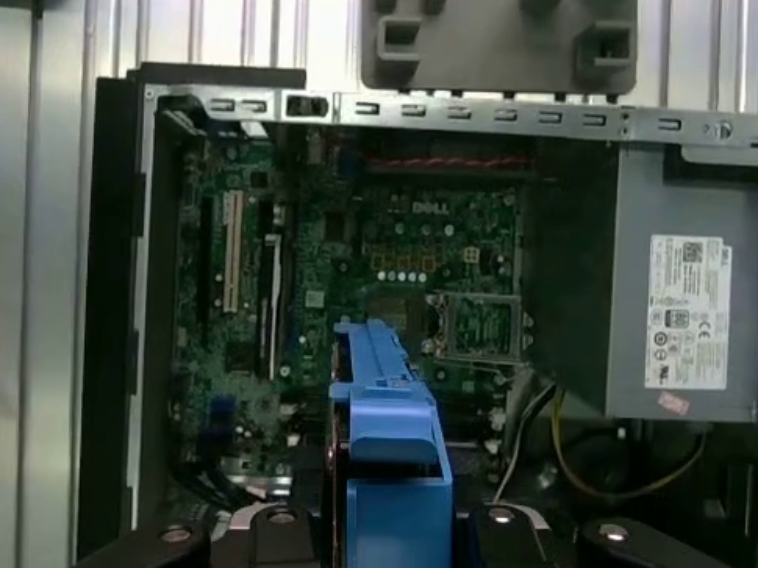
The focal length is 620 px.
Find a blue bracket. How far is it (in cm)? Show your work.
Pixel: (400, 510)
Endpoints: (350, 467), (448, 459)
Span in the image = √((448 - 350)² + (467 - 459)²) = 98 px
Real span ≈ 2.1 cm
Distance = focal length · real span / span in the image = 620 · 2.1 / 98 = 13.3 cm
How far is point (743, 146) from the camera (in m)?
0.30
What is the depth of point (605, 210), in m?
0.33
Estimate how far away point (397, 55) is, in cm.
42.7
